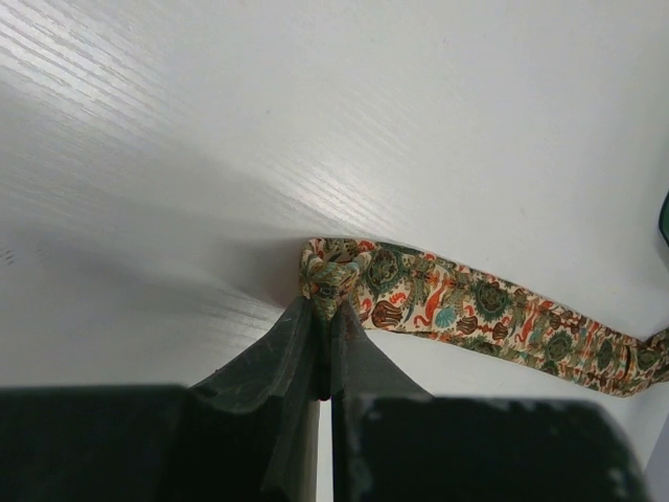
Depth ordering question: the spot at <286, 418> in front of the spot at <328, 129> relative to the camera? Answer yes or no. yes
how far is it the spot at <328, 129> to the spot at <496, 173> It's about 120 mm.
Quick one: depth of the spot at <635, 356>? I'd estimate 472 mm.
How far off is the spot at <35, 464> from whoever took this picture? About 31 mm.
